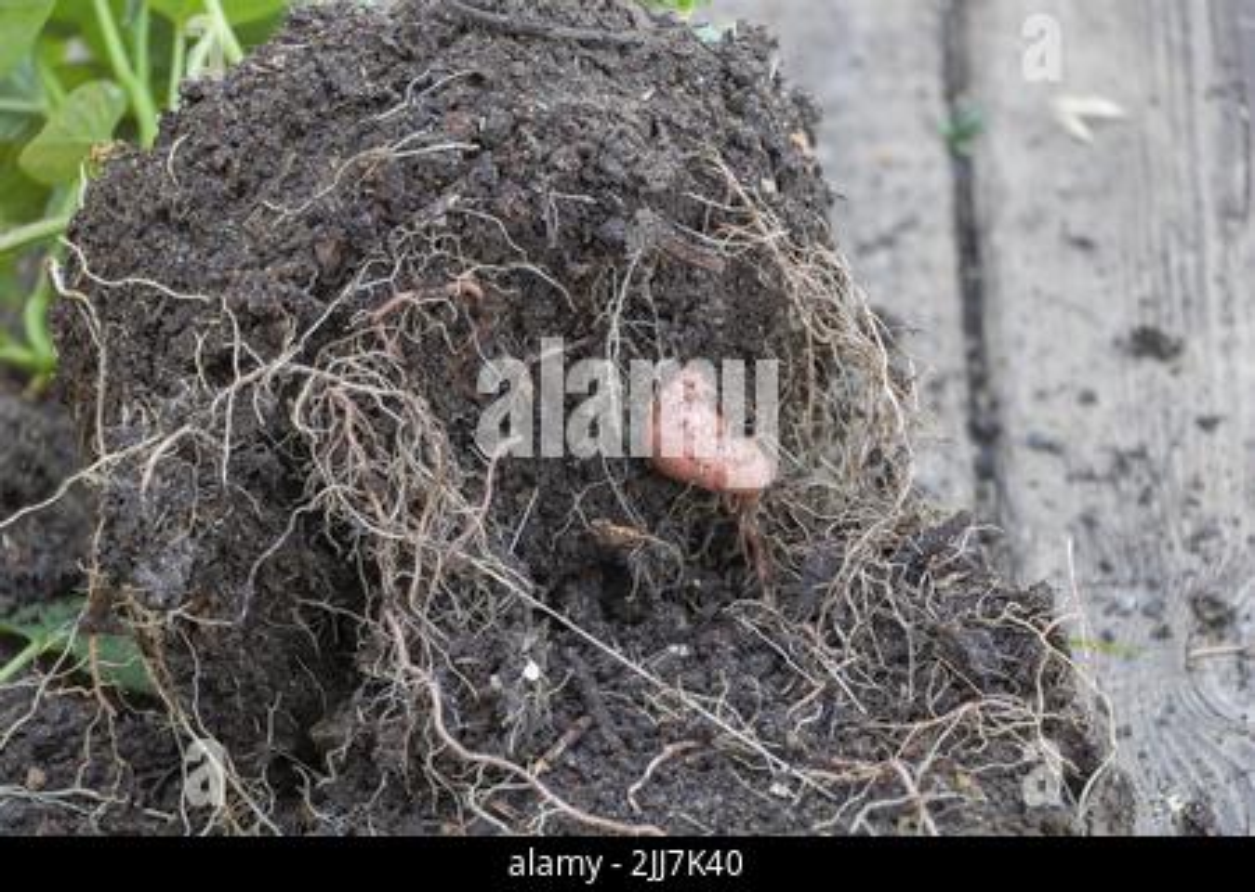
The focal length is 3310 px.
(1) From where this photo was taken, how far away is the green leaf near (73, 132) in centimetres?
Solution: 105.3 cm
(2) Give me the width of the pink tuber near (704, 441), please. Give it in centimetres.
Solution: 2.3 cm
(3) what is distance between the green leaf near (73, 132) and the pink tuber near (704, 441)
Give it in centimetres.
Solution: 24.2 cm
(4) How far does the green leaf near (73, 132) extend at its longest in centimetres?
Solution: 4.0 cm
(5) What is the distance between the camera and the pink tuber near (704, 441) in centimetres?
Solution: 95.4 cm
